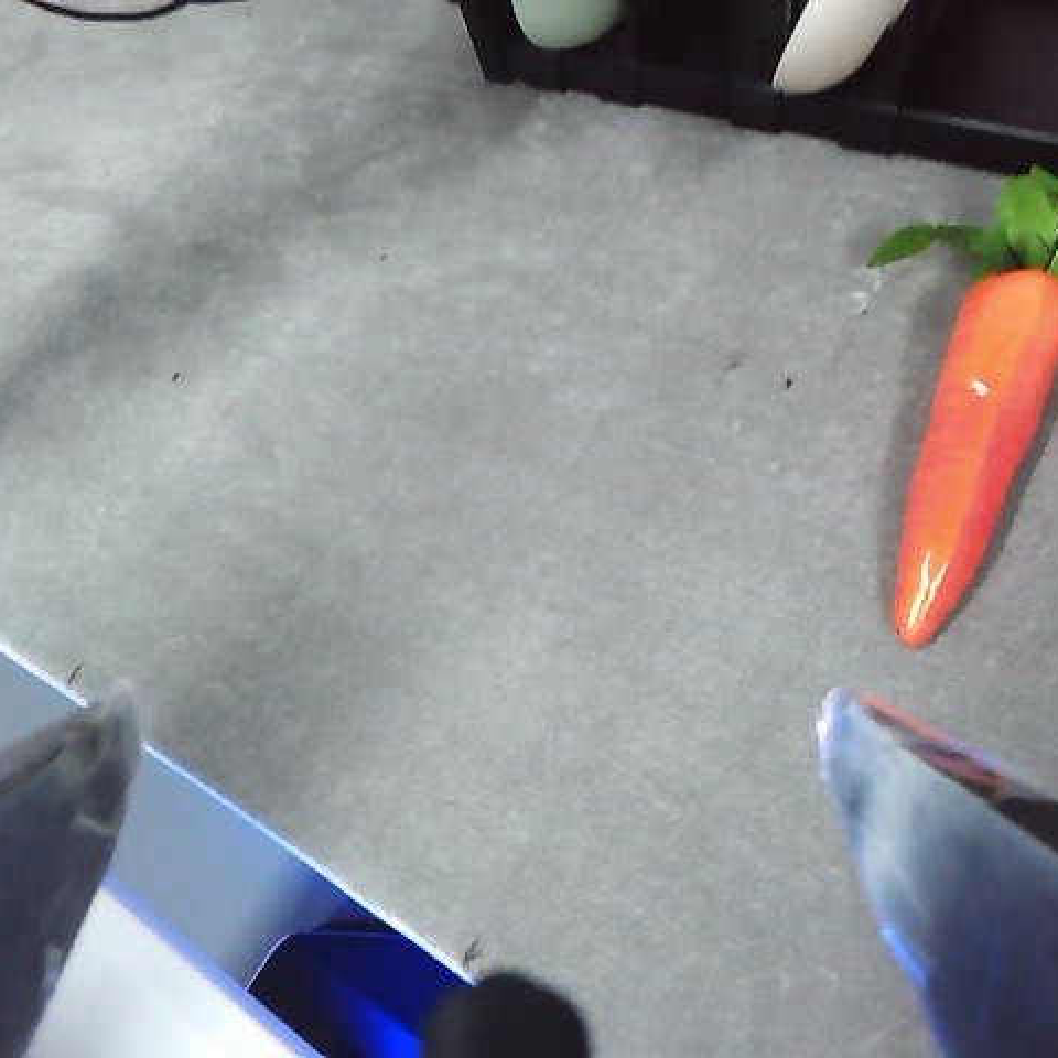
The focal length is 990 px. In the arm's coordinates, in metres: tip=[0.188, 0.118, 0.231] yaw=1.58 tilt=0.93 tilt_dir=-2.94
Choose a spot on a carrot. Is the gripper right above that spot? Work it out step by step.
Carrot: at (979, 441)
Where the gripper would land: (659, 954)
Offset right in the image ≈ 0.124 m
Offset up in the image ≈ 0.152 m
Image right, in the arm's axes = (cos(yaw), sin(yaw)) = (cos(1.58), sin(1.58)) = (-0.009, 1.000)
Image up, in the arm's axes = (-sin(yaw), cos(yaw)) = (-1.000, -0.009)
Move = offset right × image right + offset up × image up = 0.124 × (-0.009, 1.000) + 0.152 × (-1.000, -0.009) = (-0.153, 0.123) m
Goal = tip + move = (0.188, 0.118) + (-0.153, 0.123) = (0.035, 0.241) m
Length of the move = √((-0.153)² + 0.123²) = 0.196 m
Lined up (within 0.02 m)? 0.196 ≥ 0.02, so no
